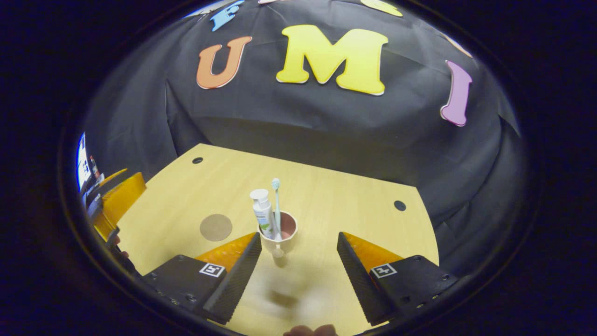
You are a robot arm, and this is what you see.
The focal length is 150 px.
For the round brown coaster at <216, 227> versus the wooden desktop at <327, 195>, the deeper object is the wooden desktop.
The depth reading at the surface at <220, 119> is 59.4 cm.
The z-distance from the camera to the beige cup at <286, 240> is 24.4 cm.
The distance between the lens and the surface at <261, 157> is 65.4 cm.
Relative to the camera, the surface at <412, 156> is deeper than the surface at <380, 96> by 8.5 cm.
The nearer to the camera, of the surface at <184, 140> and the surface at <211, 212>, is the surface at <211, 212>.
